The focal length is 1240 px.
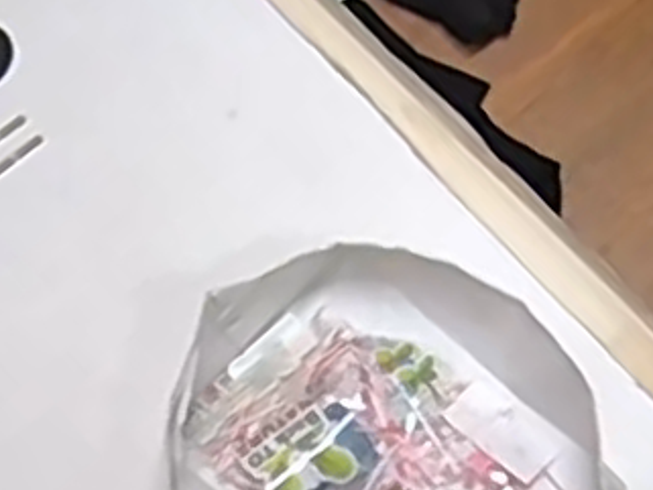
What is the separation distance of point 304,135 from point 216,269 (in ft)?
0.260

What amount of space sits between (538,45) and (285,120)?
253 millimetres

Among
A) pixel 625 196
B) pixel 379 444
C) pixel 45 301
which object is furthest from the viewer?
pixel 625 196

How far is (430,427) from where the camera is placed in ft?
1.811

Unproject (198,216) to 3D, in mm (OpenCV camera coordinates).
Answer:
(-62, -14, 615)

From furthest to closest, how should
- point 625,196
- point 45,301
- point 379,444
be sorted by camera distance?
point 625,196 → point 45,301 → point 379,444

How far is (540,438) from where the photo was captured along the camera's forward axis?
1.814ft

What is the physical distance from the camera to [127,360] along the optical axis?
60.1 centimetres

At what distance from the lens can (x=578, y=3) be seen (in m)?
0.811

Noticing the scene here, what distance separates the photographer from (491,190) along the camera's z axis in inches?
23.62

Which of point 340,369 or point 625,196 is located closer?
point 340,369

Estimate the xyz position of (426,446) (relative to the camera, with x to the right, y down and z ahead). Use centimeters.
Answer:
(4.4, 8.9, 54.9)

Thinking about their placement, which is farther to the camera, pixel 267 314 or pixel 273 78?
pixel 273 78

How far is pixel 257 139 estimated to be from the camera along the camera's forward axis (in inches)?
24.46

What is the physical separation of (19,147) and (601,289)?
0.299 m

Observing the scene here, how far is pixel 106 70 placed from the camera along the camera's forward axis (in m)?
0.644

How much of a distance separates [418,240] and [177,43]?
0.165m

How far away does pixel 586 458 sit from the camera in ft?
1.798

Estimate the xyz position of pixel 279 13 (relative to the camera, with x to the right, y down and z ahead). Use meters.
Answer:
(-0.024, -0.121, 0.644)

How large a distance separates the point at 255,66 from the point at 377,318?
14.9cm

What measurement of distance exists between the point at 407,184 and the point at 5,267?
20.0 centimetres

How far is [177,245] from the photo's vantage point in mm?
613

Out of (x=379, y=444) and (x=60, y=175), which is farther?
(x=60, y=175)
